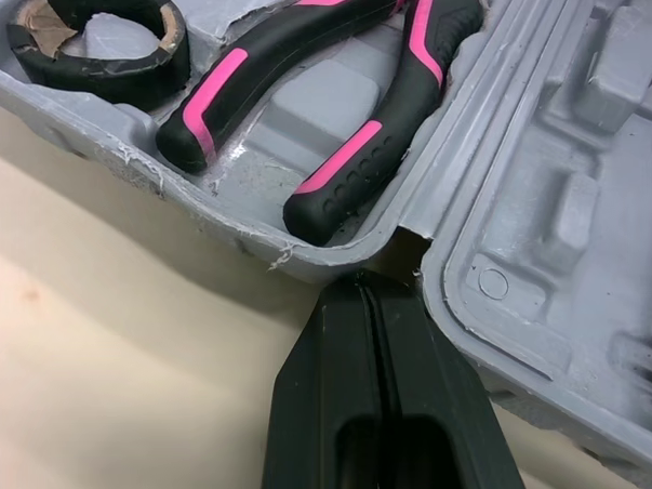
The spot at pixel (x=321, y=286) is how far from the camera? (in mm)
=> Roughly 100 millimeters.
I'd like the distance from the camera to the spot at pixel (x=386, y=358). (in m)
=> The camera is 0.065 meters from the spot at pixel (x=386, y=358).
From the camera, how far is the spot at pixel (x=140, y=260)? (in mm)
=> The camera is 100 millimeters from the spot at pixel (x=140, y=260).
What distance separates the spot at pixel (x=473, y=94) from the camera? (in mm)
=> Maybe 113 millimeters.
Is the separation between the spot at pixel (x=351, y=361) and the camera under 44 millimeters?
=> No.
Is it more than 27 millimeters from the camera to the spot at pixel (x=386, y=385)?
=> Yes.
